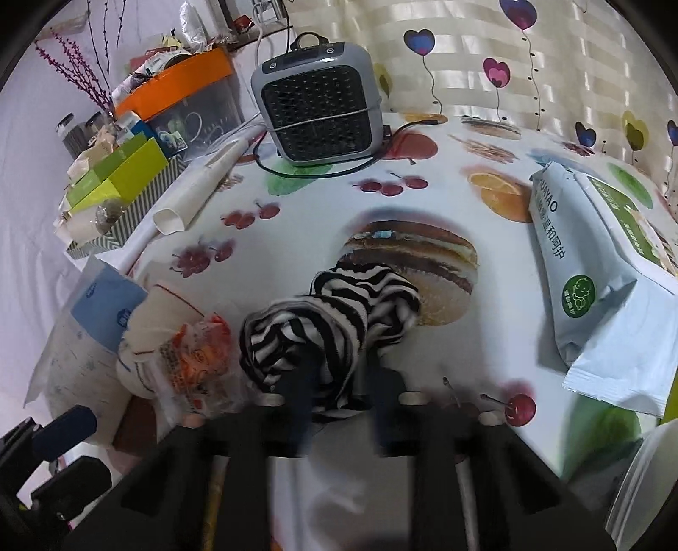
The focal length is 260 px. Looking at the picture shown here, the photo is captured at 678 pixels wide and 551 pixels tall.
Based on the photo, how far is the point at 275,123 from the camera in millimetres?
223

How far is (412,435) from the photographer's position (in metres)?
0.066

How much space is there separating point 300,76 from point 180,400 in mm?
259

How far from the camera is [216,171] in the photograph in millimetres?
295

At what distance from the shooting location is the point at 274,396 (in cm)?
7.9

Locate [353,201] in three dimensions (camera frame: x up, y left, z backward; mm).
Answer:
(72, -14, -218)

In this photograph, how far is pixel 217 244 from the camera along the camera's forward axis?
22.7cm

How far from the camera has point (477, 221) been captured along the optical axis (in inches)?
6.92

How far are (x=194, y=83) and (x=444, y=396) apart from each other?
0.595m

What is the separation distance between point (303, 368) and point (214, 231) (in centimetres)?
20.3

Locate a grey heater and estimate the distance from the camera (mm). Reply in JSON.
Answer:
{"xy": [318, 115], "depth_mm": 212}

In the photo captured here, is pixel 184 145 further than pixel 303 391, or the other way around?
pixel 184 145

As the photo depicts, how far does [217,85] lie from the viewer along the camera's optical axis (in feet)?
1.319

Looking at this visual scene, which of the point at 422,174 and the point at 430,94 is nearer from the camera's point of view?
the point at 422,174

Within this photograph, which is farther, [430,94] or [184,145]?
[184,145]

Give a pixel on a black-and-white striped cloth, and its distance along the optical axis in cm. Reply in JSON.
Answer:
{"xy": [331, 314], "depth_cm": 10.7}

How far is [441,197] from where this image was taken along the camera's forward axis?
0.655ft

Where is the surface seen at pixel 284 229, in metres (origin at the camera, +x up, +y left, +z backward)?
(0.046, 0.045, -0.215)

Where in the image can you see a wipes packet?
(593,263)

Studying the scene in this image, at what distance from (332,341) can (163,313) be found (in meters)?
0.110

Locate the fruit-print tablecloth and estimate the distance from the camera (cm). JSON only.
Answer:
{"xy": [466, 204], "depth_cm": 19.0}
